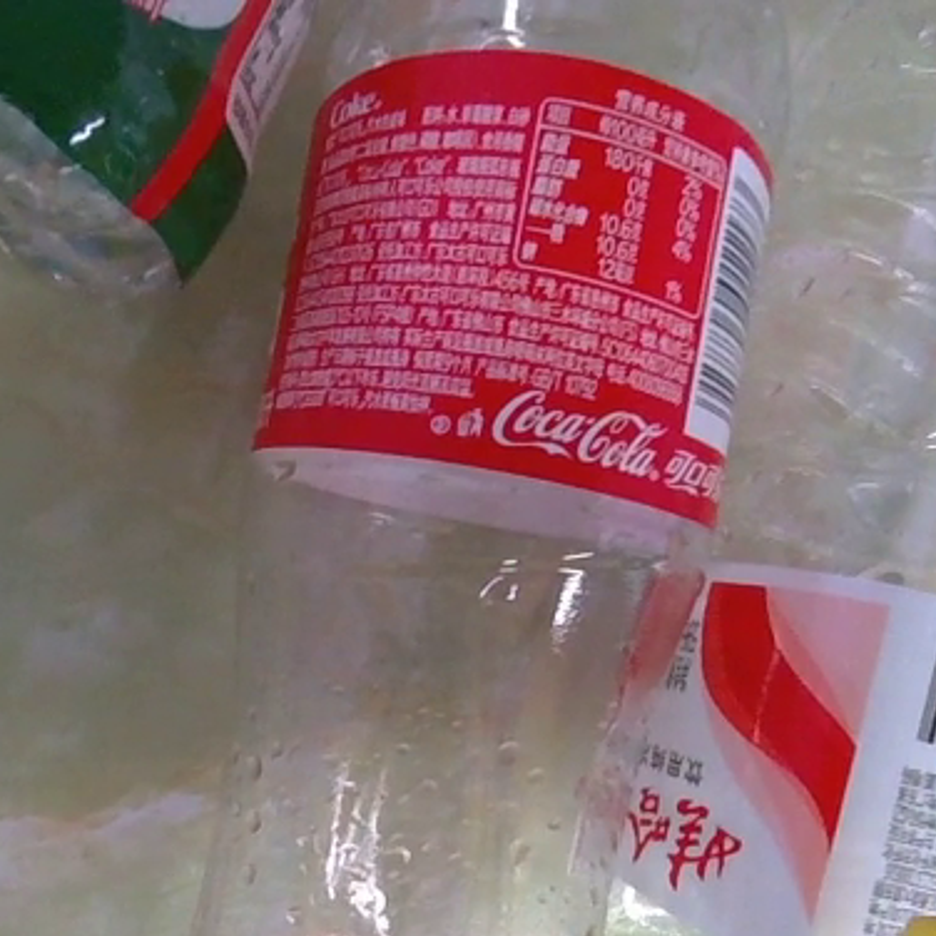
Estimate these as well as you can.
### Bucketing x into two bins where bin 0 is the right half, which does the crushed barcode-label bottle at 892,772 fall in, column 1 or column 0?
column 0

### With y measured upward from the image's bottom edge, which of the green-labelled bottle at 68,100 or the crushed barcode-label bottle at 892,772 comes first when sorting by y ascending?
the crushed barcode-label bottle

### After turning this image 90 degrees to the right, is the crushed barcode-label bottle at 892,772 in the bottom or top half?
bottom

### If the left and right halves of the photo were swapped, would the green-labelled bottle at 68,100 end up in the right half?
yes

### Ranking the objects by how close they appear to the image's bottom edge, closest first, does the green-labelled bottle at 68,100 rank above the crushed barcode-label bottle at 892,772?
no

